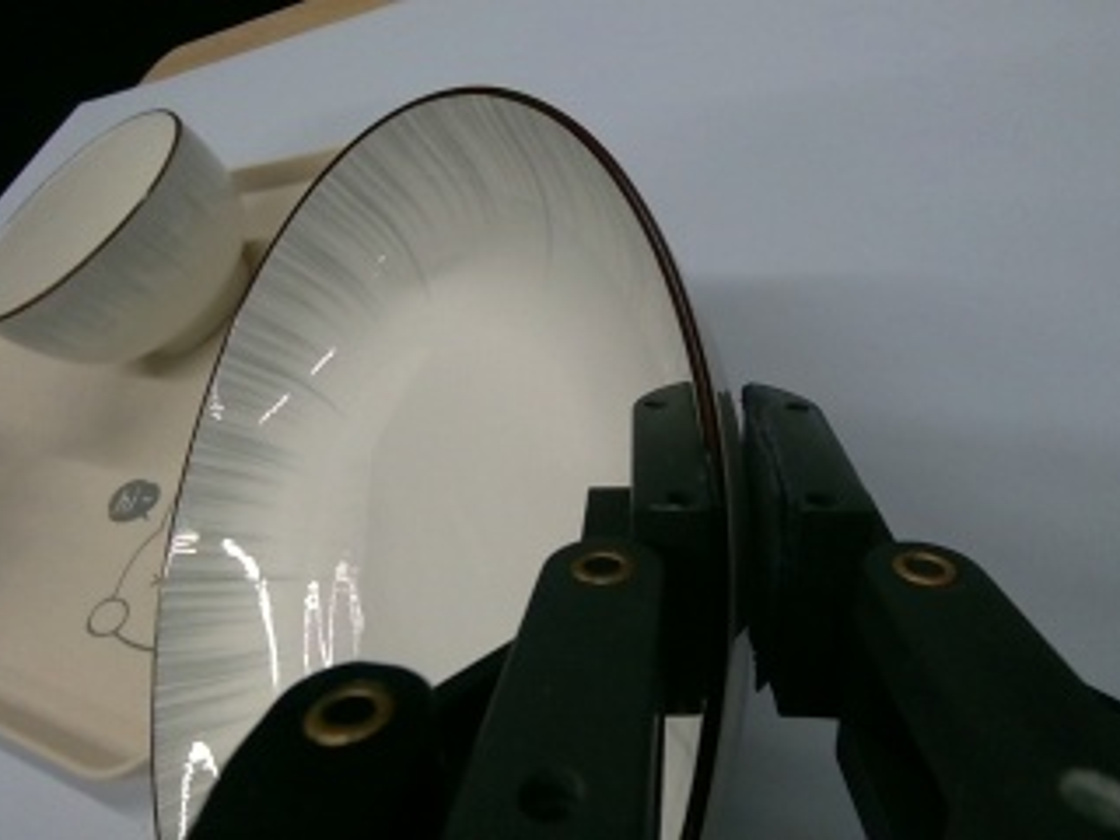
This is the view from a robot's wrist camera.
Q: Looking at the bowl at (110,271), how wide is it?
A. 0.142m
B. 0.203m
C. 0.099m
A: C. 0.099m
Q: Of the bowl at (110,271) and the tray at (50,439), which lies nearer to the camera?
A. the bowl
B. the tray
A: A. the bowl
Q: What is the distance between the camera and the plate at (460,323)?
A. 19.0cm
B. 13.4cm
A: A. 19.0cm
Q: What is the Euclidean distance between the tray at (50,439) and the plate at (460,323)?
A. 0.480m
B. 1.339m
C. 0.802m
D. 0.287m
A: D. 0.287m
